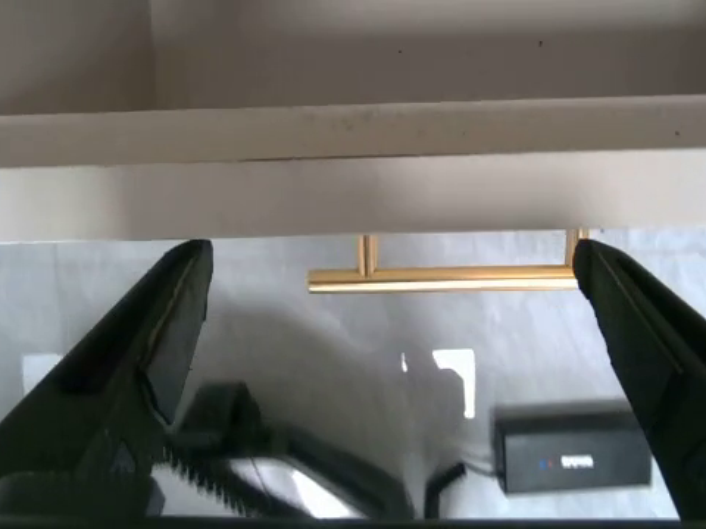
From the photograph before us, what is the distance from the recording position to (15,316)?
70.0cm

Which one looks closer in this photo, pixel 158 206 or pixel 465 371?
pixel 158 206

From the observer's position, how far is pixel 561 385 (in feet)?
2.260

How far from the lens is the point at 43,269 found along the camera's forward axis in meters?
0.692

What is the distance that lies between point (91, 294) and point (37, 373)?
0.502ft

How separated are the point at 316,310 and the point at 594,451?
17.95 inches

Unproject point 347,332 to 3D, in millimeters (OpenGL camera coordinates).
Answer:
(-7, -98, -687)

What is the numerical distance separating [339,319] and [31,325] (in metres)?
0.445

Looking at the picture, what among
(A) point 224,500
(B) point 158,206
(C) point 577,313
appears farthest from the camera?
(C) point 577,313

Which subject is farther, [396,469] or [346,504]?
[396,469]

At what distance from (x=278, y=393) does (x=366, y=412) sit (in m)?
0.133

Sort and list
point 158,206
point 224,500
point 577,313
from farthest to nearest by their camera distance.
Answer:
point 577,313 > point 224,500 > point 158,206

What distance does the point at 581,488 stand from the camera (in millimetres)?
703

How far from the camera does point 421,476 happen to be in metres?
0.738

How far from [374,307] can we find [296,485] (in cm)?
28.3

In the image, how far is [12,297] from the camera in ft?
2.300

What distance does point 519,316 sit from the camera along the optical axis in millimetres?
665

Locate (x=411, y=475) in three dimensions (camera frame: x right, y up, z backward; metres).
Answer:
(0.090, -0.326, -0.738)

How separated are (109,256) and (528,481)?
2.266ft

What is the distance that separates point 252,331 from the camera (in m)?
0.697

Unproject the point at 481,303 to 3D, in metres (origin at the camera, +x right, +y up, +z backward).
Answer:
(0.180, -0.055, -0.668)

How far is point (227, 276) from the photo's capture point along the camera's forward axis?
27.12 inches
